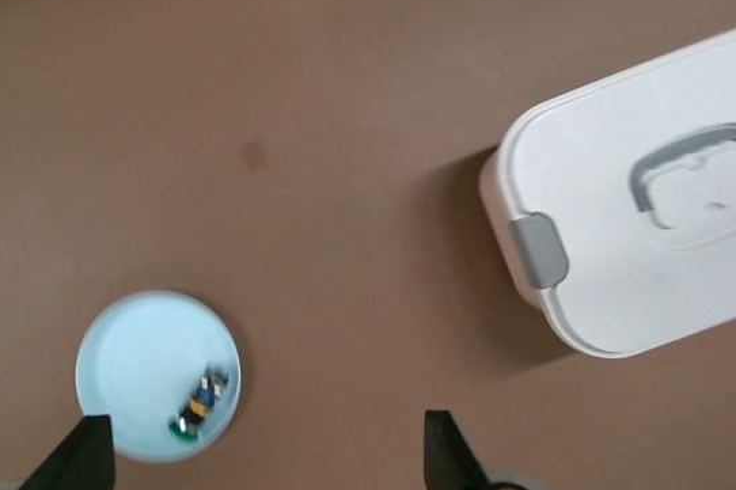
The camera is 609 millimetres above the work surface.
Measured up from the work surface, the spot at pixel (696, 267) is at 155 millimetres.
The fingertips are 443 millimetres off the work surface.
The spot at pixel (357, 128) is 0 millimetres above the work surface.
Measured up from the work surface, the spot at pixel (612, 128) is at 155 millimetres.
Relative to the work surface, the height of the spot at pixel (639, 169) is 155 millimetres.
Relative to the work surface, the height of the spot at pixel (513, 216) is 148 millimetres.
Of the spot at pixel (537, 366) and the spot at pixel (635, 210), the spot at pixel (635, 210) is higher.
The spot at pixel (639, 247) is 154 millimetres above the work surface.
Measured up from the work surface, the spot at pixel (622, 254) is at 154 millimetres.
